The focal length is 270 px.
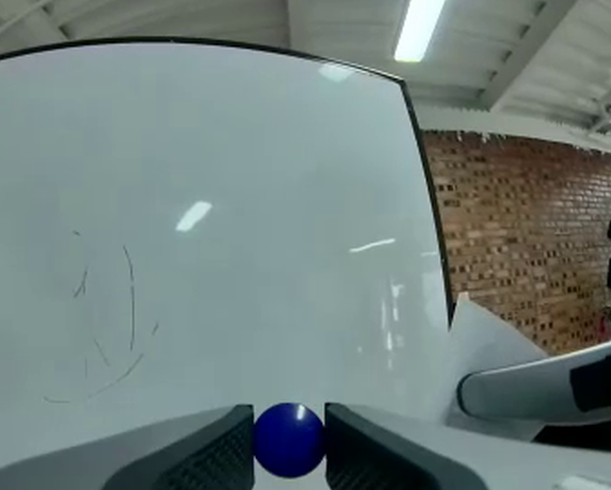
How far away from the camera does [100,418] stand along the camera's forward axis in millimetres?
264

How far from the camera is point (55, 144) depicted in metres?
0.329

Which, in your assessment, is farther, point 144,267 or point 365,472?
point 144,267

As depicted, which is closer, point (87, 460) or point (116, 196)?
point (87, 460)

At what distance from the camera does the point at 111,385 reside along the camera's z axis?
0.282m

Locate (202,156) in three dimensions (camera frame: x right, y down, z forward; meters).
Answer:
(-0.160, -0.141, 0.406)

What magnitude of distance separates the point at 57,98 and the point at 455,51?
7.612 feet

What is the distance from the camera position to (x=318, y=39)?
5.112 ft

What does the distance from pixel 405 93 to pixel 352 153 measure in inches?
10.91

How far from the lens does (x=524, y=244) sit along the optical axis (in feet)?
6.102

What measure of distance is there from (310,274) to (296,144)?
0.757 ft

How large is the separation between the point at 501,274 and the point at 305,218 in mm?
2015

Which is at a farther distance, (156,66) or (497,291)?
(497,291)

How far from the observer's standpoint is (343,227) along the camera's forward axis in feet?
1.502

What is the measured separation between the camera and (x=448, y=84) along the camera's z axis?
6.557 ft

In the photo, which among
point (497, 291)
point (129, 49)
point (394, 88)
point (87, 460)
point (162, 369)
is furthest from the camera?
point (497, 291)

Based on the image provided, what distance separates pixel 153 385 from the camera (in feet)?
0.988

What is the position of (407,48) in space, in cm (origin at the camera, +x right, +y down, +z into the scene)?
(56.9, -109.7, 133.0)

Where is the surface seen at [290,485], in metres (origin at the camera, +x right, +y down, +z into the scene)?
(-0.016, 0.350, 0.312)

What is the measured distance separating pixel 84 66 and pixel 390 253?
665mm

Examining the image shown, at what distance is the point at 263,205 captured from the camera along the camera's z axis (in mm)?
419

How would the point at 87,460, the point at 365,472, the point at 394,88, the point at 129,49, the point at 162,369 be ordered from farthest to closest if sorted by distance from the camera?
the point at 394,88 > the point at 129,49 > the point at 162,369 > the point at 365,472 > the point at 87,460

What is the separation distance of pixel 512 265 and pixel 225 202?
87.26 inches
